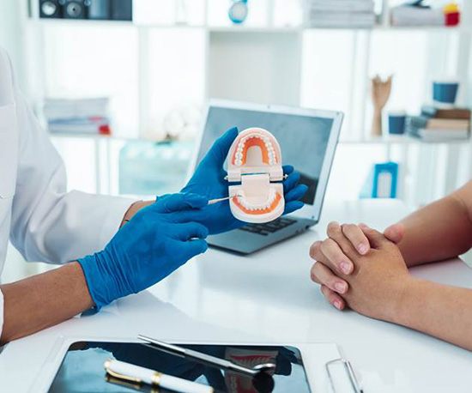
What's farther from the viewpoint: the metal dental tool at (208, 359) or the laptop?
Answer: The laptop.
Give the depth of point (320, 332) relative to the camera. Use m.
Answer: 1.30 m.
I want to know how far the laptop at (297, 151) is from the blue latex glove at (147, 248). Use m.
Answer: 0.47 m.
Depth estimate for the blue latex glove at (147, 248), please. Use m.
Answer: 1.34 m.
